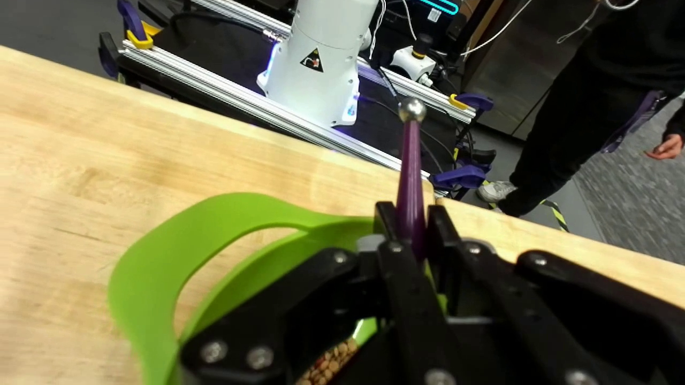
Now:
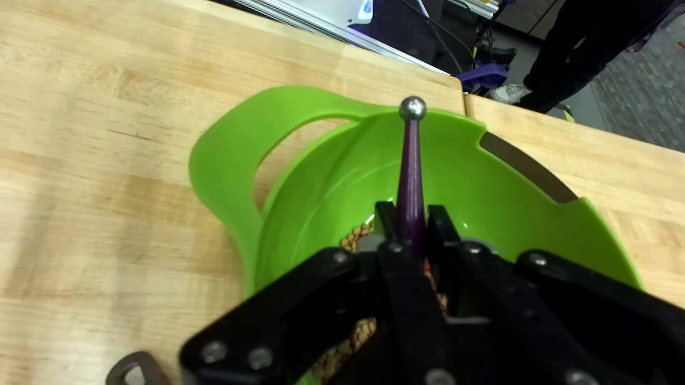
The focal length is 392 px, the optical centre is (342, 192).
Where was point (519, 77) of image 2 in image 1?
[505, 175]
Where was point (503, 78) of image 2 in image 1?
[481, 179]
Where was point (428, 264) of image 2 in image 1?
on the gripper
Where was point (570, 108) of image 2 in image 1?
[558, 205]
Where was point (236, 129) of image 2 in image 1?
[172, 238]
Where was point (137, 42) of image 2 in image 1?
[107, 142]
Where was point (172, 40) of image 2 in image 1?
[144, 141]
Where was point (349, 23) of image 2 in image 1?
[333, 125]
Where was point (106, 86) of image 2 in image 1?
[65, 184]
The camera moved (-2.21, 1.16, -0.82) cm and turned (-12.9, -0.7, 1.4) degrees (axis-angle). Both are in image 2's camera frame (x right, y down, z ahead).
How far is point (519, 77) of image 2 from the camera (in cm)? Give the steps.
In image 1: (505, 175)
Lens distortion: small
Corrected for the turn = (505, 175) rotated by (12.9, 0.7, -1.4) degrees = (515, 80)
Disparity in x = 515 - 519 = -4 px, too small to triangulate
Estimated depth ≈ 218.3 cm
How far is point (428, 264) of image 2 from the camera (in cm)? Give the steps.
In image 1: it moves with the camera, so can't triangulate
Estimated depth ≈ 15.7 cm
